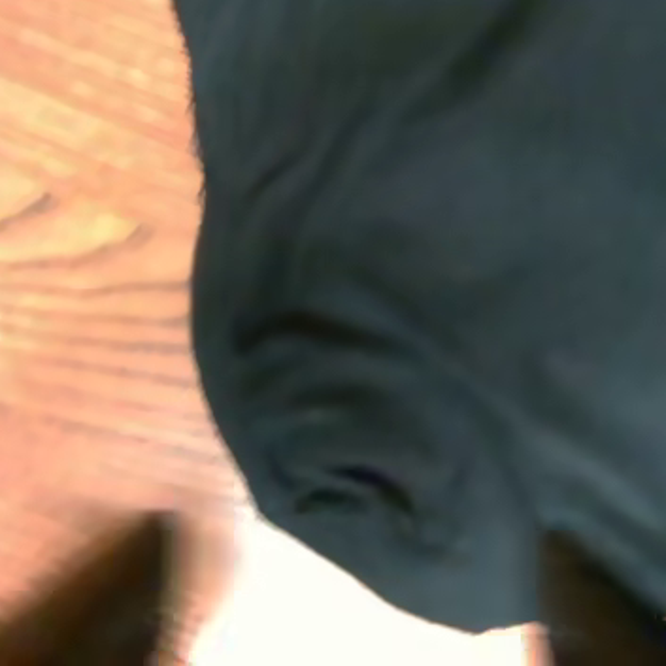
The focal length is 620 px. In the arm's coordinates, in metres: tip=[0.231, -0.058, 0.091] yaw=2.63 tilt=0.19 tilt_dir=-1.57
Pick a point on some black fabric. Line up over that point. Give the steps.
Black fabric: pixel (574, 317)
Spot straight below the gripper: (386, 345)
Gap right in the picture ≈ 0.057 m
Gap up in the picture ≈ 0.011 m
Picture right, in the arm's axes = (cos(yaw), sin(yaw)) = (cos(2.63), sin(2.63)) = (-0.872, 0.490)
Picture up, in the arm's axes = (-sin(yaw), cos(yaw)) = (-0.490, -0.872)
Move = gap right × picture right + gap up × picture up = 0.057 × (-0.872, 0.490) + 0.011 × (-0.490, -0.872) = (-0.055, 0.018) m
Target = tip + move = (0.231, -0.058) + (-0.055, 0.018) = (0.176, -0.040) m
Length of the move = √((-0.055)² + 0.018²) = 0.058 m
Lined up before moving (within 0.02 m)? 0.058 ≥ 0.02, so no
